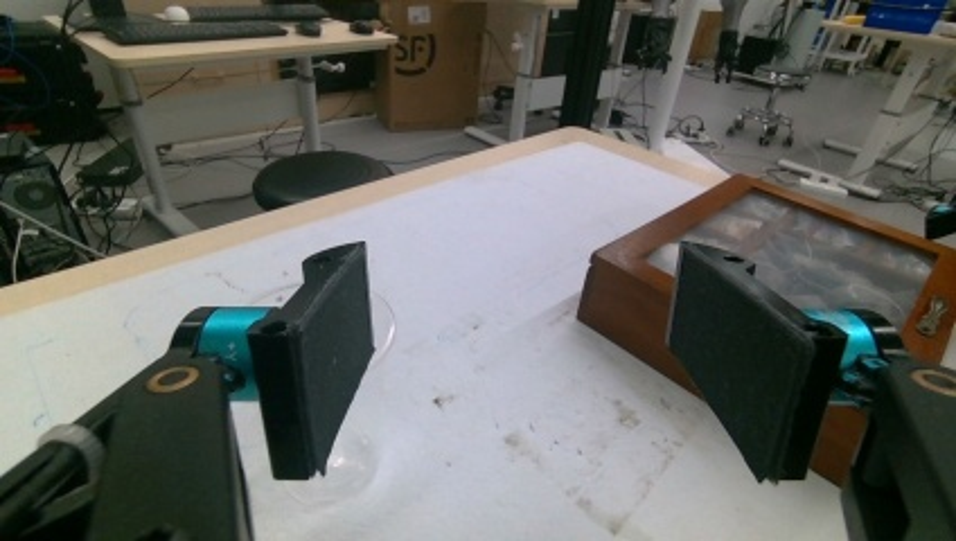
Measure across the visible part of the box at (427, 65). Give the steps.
True span ~ 52.6 cm
Edges: (380, 62), (479, 69)
Apparent span = sqrt((479 - 380)**2 + (69 - 62)**2) = 99 px
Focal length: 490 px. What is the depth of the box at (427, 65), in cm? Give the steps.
Distance from the camera = focal length * true span / apparent span = 490 * 52.6 / 99 = 260.3 cm
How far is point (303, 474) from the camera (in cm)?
7.9
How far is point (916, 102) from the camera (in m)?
2.36
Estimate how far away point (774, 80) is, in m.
3.43
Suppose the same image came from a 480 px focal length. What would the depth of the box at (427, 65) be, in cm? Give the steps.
Distance from the camera = focal length * true span / apparent span = 480 * 52.6 / 99 = 255.0 cm
